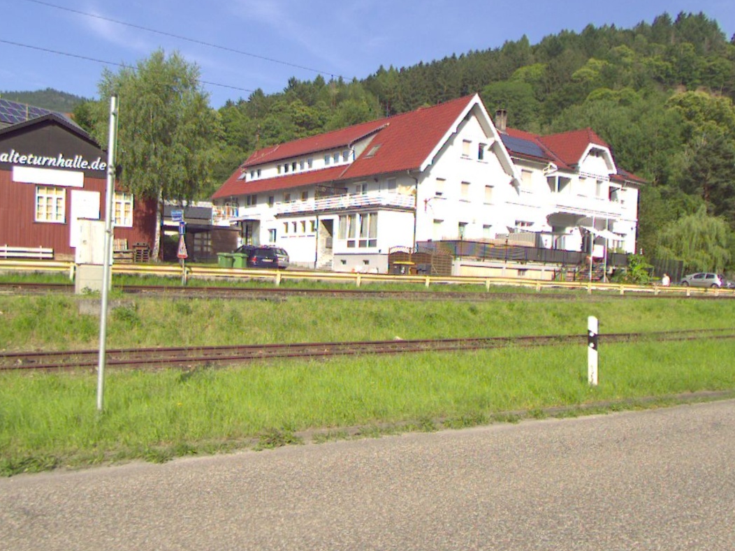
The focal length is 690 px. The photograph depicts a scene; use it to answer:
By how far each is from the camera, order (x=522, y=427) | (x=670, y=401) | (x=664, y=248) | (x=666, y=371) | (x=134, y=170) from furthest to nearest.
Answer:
(x=664, y=248), (x=134, y=170), (x=666, y=371), (x=670, y=401), (x=522, y=427)

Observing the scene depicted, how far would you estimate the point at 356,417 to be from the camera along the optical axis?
7.64 m

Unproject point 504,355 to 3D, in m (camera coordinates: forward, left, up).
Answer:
(13.32, -2.52, -1.45)

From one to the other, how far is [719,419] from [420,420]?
3.88 m

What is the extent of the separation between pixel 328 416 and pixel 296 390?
1.05 m

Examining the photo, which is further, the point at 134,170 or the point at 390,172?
the point at 390,172

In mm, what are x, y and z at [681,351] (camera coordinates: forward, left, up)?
(15502, -6532, -1552)

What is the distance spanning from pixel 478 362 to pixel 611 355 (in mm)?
3435

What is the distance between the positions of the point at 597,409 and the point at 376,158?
39.1 meters

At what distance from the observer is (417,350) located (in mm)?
13006

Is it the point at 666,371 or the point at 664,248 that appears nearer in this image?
the point at 666,371

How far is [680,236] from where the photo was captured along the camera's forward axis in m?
83.0

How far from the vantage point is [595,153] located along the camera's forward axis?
56147mm

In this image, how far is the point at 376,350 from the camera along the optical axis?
1344 centimetres

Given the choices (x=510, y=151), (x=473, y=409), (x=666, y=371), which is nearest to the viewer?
(x=473, y=409)

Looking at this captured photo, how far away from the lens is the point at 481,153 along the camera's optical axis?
48982 millimetres

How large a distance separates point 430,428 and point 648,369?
5.38 meters

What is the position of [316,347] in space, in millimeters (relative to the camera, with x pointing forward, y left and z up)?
(12813, 975, -1297)

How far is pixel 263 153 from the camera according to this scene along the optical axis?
2347 inches

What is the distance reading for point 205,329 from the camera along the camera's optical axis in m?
14.6

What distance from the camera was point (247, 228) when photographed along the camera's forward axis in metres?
61.1

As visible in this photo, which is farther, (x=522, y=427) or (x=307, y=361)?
(x=307, y=361)

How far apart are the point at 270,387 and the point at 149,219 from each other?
32231 mm
